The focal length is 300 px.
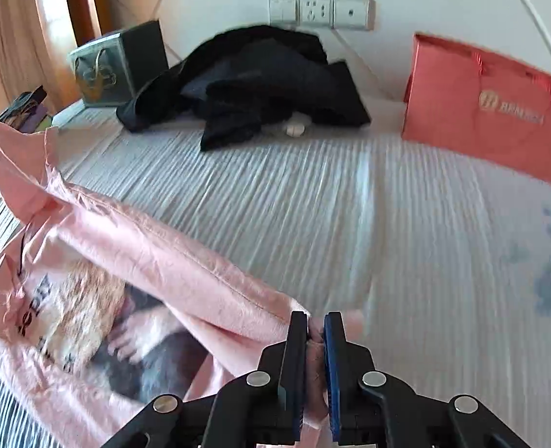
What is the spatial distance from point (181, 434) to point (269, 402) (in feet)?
0.080

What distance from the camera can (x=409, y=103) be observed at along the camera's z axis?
13.83 inches

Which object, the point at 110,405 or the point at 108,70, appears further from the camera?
the point at 108,70

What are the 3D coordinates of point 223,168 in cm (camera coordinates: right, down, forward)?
(-6.8, -7.2, 38.4)

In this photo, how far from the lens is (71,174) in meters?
0.447

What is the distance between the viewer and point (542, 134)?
0.896ft

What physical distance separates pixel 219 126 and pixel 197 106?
7.5cm

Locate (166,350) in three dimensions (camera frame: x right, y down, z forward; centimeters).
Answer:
(-9.4, 10.4, 22.4)

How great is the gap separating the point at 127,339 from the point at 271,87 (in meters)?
0.330

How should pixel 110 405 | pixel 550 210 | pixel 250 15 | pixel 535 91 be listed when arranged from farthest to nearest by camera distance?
1. pixel 250 15
2. pixel 550 210
3. pixel 535 91
4. pixel 110 405

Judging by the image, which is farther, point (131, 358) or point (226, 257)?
point (226, 257)

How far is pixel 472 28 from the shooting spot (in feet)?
1.427

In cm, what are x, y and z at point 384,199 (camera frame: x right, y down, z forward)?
(12.0, -2.8, 31.8)

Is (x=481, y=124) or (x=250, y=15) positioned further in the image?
(x=250, y=15)

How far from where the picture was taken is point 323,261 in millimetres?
272

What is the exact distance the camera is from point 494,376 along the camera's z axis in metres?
0.172

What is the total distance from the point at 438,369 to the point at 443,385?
0.014 m

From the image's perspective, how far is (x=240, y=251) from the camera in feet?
0.953

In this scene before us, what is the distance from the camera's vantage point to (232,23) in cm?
69.1

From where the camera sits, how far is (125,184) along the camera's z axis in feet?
1.295

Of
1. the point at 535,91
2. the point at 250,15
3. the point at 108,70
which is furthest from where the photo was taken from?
the point at 250,15

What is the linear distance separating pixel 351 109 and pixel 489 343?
1.052ft

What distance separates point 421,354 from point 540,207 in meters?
0.285
